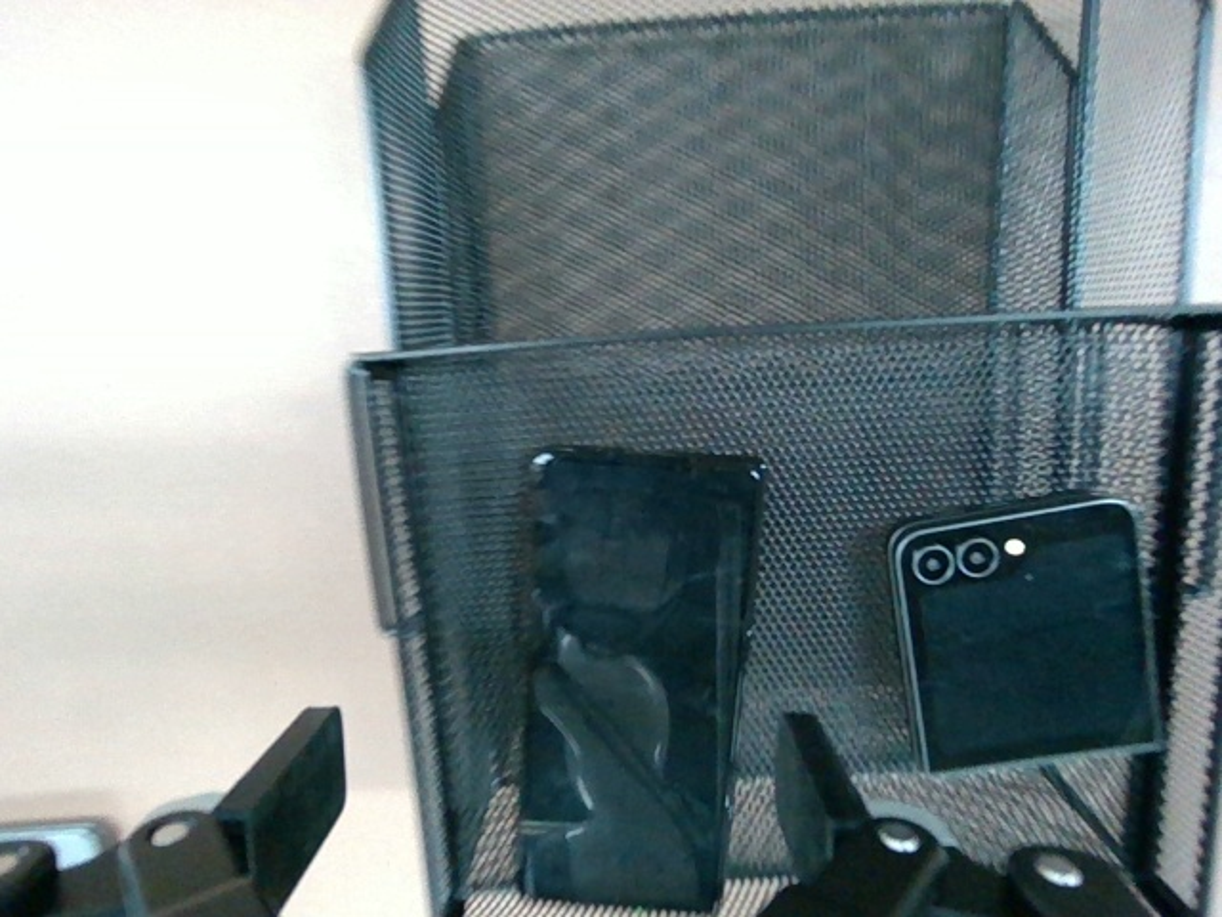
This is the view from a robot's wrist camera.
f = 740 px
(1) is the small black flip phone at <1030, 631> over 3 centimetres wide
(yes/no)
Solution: Yes.
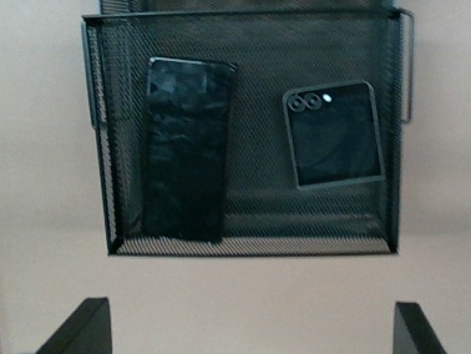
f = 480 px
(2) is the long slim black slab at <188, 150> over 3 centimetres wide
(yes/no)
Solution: Yes.
